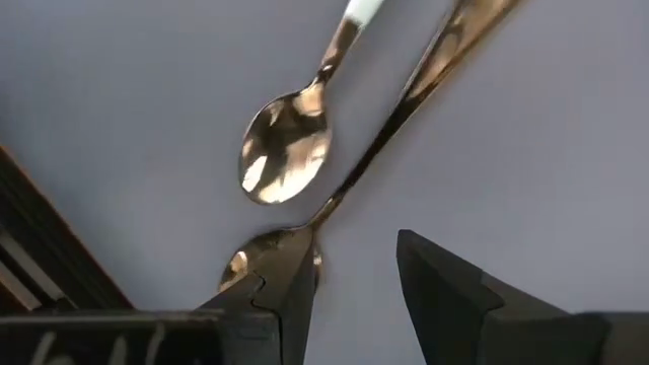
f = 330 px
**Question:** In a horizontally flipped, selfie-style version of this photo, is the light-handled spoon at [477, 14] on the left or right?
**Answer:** left

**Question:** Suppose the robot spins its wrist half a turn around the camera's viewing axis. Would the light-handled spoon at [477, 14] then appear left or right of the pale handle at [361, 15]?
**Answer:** left

